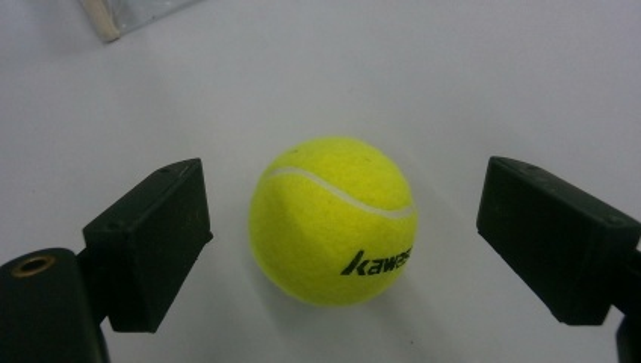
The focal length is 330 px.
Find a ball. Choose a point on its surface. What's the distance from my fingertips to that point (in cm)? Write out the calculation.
Where the fingertips would meet: pixel (345, 200), depth ≈ 11.2 cm
Ball: pixel (333, 220), depth ≈ 10.3 cm
Forward = object depth − fingertip depth = 10.3 − 11.2 = -0.9 cm
Right of the fingertips ≈ -0.5 cm
Down from the fingertips ≈ 0.6 cm
Distance = √(forward² + right² + down²) = √((-0.9)² + (-0.5)² + 0.6²) = 1.2 cm
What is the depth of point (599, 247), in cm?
6.4
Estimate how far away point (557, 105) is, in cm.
19.0
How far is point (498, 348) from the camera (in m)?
0.14
